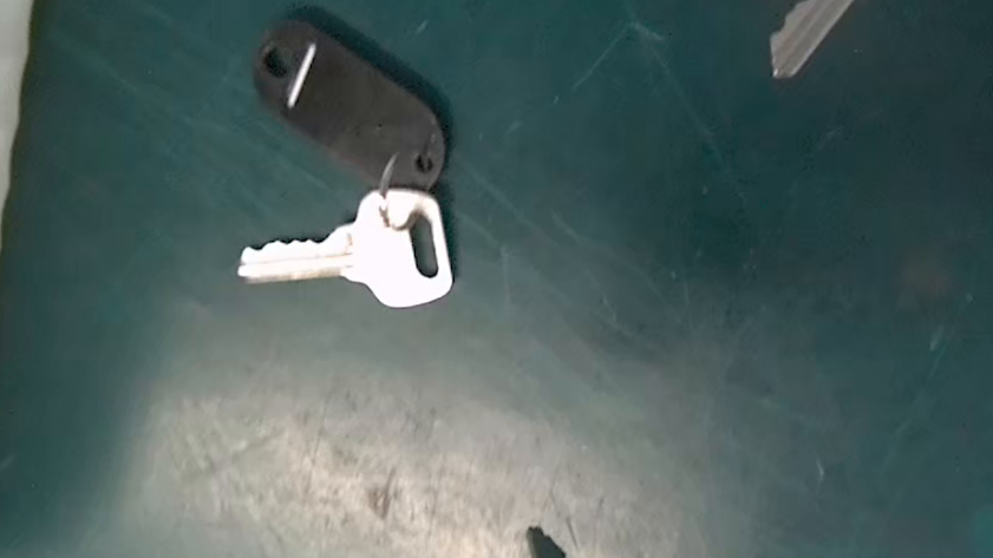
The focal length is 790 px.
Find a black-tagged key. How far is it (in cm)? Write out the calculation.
Position in the image: (327, 92)
Edge pixels: (261, 43), (439, 173)
Size in the image = √((439 - 261)² + (173 - 43)²) = 220 px
Physical size ≈ 4.9 cm
Depth = focal length · physical size / size in the image = 790 · 4.9 / 220 = 17.6 cm
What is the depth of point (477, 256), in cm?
18.0
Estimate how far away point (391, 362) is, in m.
0.189
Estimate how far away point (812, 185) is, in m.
0.164
